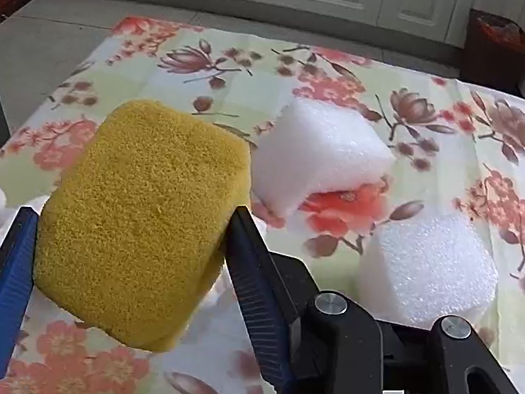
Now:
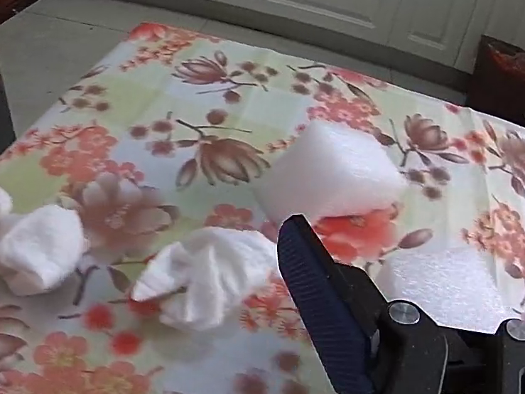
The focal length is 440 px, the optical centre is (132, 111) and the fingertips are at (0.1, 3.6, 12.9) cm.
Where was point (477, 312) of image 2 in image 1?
[469, 277]
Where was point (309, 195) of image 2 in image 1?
[296, 174]
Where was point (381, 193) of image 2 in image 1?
[369, 168]
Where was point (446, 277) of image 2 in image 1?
[436, 245]
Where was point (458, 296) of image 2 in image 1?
[449, 263]
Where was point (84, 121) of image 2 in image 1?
[74, 117]
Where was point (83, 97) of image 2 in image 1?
[71, 93]
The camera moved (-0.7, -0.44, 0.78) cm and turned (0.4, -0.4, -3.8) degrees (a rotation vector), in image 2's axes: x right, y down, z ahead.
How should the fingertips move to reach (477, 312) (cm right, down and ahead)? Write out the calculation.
Match in image 1: (469, 277)
Lens distortion: too large to triangulate
Depth ≈ 15.0 cm
Right of the camera ≈ 17.1 cm
Down from the camera ≈ 10.0 cm
Offset = (right, down, depth) − fingertips = (17.1, 10.0, 15.0) − (0.1, 3.6, 12.9) = (17.0, 6.4, 2.1) cm
Between the fingers? no
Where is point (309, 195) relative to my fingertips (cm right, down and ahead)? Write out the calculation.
Match in image 1: (296, 174)
Lens distortion: too large to triangulate
Depth ≈ 24.6 cm
Right of the camera ≈ 10.7 cm
Down from the camera ≈ 5.1 cm
Offset = (right, down, depth) − fingertips = (10.7, 5.1, 24.6) − (0.1, 3.6, 12.9) = (10.6, 1.5, 11.7) cm
Between the fingers? no
